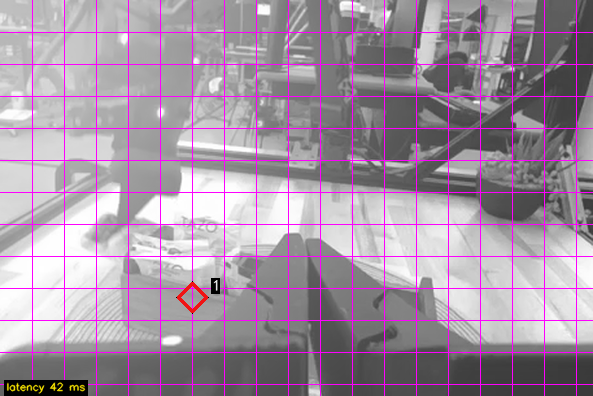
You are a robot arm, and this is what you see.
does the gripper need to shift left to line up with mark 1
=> yes
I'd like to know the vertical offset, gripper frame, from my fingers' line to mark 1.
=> down 17.4 centimetres
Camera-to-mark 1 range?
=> ~38.2 centimetres
